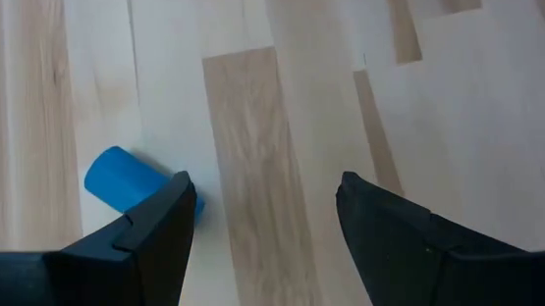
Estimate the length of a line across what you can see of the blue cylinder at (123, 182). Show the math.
True size ≈ 2.8 cm
Endpoints: (109, 204), (138, 159)
Size in pixels = √((138 − 109)² + (204 − 159)²) = 54 px
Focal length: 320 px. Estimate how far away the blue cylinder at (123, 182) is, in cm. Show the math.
Distance = focal length × true size ÷ size in pixels = 320 × 2.8 ÷ 54 = 16.6 cm
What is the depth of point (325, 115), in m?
0.190
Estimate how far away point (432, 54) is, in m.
0.191
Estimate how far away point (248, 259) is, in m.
0.181
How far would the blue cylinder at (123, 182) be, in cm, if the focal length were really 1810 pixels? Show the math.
Distance = focal length × true size ÷ size in pixels = 1810 × 2.8 ÷ 54 = 93.9 cm
